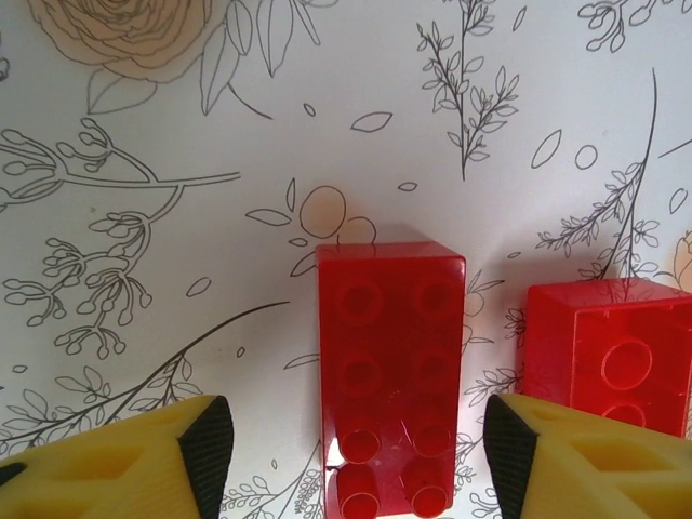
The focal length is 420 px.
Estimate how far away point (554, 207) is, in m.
0.11
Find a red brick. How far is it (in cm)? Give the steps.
Location: (389, 358)
Edges: (321, 382), (459, 378)
Span in pixels = sqrt((459 - 321)^2 + (382 - 378)^2) = 138 px
Real span: about 3.1 cm
Distance from the camera = focal length * real span / span in pixels = 420 * 3.1 / 138 = 9.4 cm
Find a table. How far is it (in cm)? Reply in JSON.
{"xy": [163, 162], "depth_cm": 9.6}
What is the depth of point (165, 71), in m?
0.09
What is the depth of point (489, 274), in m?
0.11
